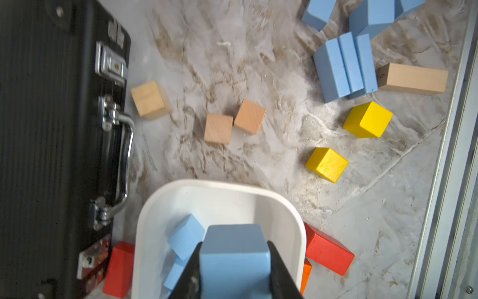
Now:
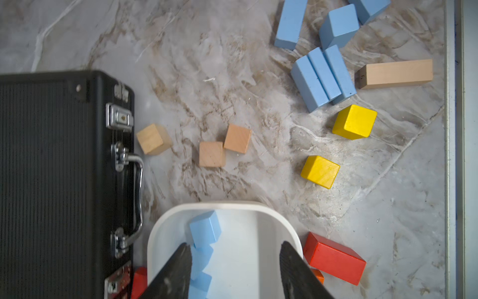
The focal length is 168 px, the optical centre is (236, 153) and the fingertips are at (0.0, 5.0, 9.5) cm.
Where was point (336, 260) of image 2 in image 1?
[329, 252]
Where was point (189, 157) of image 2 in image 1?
[190, 129]
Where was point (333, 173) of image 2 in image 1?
[341, 168]
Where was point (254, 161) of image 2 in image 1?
[260, 144]
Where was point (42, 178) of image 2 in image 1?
[0, 123]
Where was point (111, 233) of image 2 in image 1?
[90, 202]
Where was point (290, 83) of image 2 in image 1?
[311, 67]
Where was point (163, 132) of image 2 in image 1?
[164, 95]
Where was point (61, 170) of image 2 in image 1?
[28, 116]
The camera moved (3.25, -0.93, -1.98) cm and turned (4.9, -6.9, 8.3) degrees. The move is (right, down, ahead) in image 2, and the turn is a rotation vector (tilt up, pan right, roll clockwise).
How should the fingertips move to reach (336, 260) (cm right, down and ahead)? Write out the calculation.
Match in image 1: (329, 252)
Lens distortion: small
With the camera's turn undone = (329, 252) rotated by (-4.9, 6.9, -8.3) degrees = (381, 264)
Disparity in x = 381 − 336 = 45 px
Pixels from centre = 381 − 236 = 145 px
Depth = (focal length × move right − pixels from centre × move ahead) / disparity = (168 × 3.25 − 145 × (-1.98)) / 45 = (546 − (-287.1)) / 45 = 833.1 / 45 = 18.5 cm
Right of the camera ≈ 11.1 cm
Down from the camera ≈ 11.0 cm
Offset = (right, down, depth) − fingertips = (11.1, 11.0, 18.5) − (0.0, 5.0, 9.5) = (11.1, 6.0, 9.0) cm
Between the fingers? no
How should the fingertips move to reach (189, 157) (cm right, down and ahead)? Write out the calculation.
Match in image 1: (190, 129)
Lens distortion: small
With the camera's turn undone = (190, 129) rotated by (-4.9, 6.9, -8.3) degrees = (209, 149)
Disparity in x = 209 − 189 = 20 px
Pixels from centre = 209 − 236 = -27 px
Depth = (focal length × move right − pixels from centre × move ahead) / disparity = (168 × 3.25 − (-27) × (-1.98)) / 20 = (546 − 53.46) / 20 = 492.54 / 20 = 24.6 cm
Right of the camera = (x − centre x) × depth / focal length = (189 − 236) × 24.6 / 168 = -6.9 cm
Down from the camera = (y − centre y) × depth / focal length = (157 − 153) × 24.6 / 168 = 0.6 cm
Offset = (right, down, depth) − fingertips = (-6.9, 0.6, 24.6) − (0.0, 5.0, 9.5) = (-6.9, -4.4, 15.1) cm
Between the fingers? no
